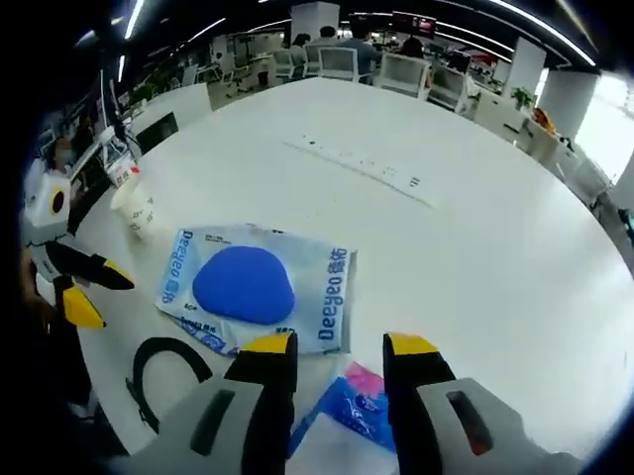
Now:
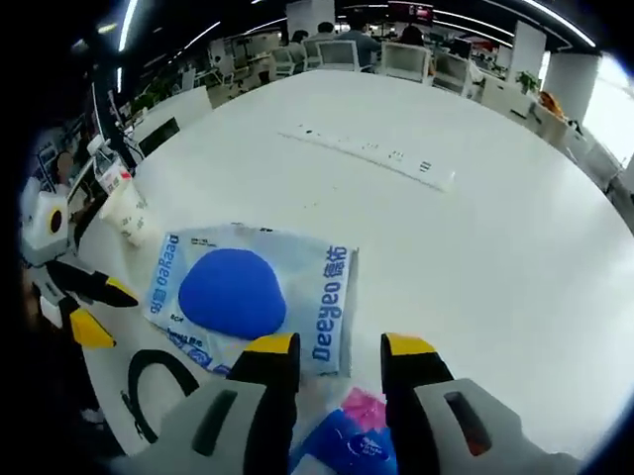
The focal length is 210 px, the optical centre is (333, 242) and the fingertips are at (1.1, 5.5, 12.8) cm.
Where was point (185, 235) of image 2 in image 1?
[199, 231]
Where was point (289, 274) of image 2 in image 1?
[297, 270]
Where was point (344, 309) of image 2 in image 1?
[345, 299]
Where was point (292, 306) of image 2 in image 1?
[300, 297]
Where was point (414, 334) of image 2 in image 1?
[414, 333]
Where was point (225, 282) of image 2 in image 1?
[239, 275]
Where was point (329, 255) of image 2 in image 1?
[332, 255]
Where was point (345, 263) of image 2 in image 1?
[345, 262]
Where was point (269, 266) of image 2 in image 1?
[281, 263]
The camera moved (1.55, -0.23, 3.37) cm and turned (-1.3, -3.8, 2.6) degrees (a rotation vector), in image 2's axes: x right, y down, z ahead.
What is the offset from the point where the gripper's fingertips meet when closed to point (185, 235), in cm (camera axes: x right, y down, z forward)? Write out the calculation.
Same point in image 1: (199, 231)
Lens distortion: too large to triangulate
Depth ≈ 18.7 cm
Right of the camera ≈ -16.1 cm
Down from the camera ≈ -0.8 cm
Offset = (right, down, depth) - fingertips = (-16.1, -0.8, 18.7) - (1.1, 5.5, 12.8) = (-17.2, -6.3, 5.9) cm
If I closed now, would that point be between the fingertips? no
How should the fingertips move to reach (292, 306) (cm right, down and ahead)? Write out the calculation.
Same point in image 1: (300, 297)
Lens distortion: small
Without the rotation = (300, 297) rotated by (1.3, 3.8, -2.6) degrees = (317, 293)
Parallax in x = 317 - 292 = 25 px
Pixels from centre = 317 - 333 = -16 px
Depth = (focal length · move right - pixels from centre · move ahead) / parallax = (210 · 1.55 - (-16) · 3.37) / 25 = (325.5 - (-53.92)) / 25 = 379.42 / 25 = 15.2 cm
Right of the camera ≈ -3.1 cm
Down from the camera ≈ 4.9 cm
Offset = (right, down, depth) - fingertips = (-3.1, 4.9, 15.2) - (1.1, 5.5, 12.8) = (-4.2, -0.6, 2.4) cm
If I closed now, would that point be between the fingertips? no
